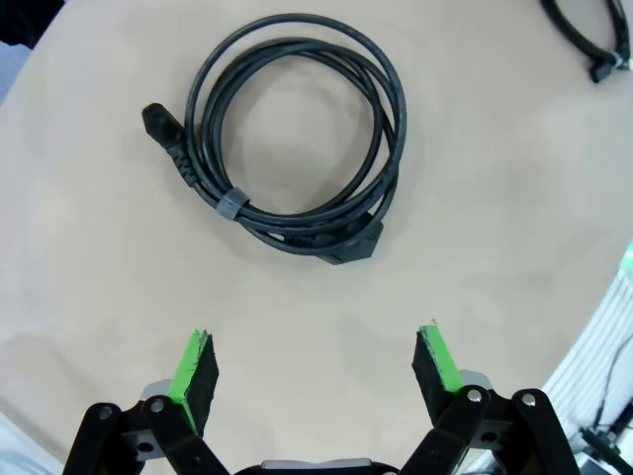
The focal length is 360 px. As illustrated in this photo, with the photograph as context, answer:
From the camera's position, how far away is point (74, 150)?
230mm

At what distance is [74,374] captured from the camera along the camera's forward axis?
262 mm

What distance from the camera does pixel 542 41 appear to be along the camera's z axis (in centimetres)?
25.1

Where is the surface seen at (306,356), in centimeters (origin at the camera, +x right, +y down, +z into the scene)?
(-0.8, 9.0, 27.9)

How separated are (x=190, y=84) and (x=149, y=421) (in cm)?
22.6

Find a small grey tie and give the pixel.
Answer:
(230, 206)

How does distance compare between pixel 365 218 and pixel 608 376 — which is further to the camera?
pixel 608 376

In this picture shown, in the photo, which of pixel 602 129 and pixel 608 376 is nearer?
pixel 602 129

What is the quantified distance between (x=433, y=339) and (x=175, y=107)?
0.743ft

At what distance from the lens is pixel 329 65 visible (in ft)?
0.778

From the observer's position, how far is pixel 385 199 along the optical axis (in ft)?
0.782

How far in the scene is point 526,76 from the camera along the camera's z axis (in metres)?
0.256

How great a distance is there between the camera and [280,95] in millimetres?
241

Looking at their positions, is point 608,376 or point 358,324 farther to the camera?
point 608,376

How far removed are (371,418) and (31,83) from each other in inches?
16.65

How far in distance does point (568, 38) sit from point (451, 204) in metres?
0.228

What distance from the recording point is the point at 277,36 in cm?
23.3

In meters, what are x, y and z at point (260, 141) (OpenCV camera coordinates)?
(-0.039, -0.073, 0.246)
